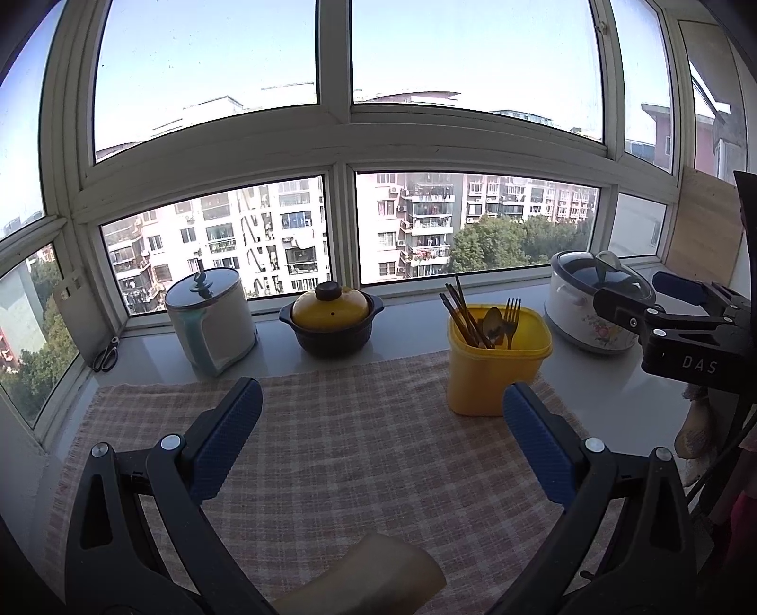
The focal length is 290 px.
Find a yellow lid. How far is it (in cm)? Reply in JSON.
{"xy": [332, 306], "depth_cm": 51.4}
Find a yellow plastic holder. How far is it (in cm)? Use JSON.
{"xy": [482, 374], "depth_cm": 34.9}
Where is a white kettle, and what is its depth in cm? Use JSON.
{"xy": [206, 306], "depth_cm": 43.5}
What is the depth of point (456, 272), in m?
0.787
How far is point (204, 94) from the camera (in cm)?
40.6
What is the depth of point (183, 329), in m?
0.418
